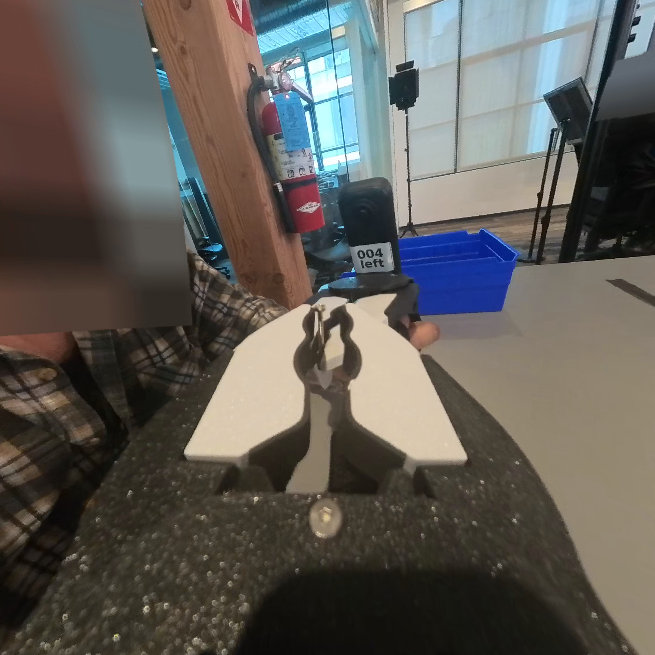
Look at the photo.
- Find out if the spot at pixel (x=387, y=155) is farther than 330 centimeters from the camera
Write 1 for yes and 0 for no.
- 1
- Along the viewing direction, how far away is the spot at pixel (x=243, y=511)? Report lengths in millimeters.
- 49 millimeters
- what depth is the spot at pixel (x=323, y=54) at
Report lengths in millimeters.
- 3896 millimeters
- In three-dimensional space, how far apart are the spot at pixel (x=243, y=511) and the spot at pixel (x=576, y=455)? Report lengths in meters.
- 0.318 meters
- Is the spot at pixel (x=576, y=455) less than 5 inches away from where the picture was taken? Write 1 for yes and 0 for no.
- 0
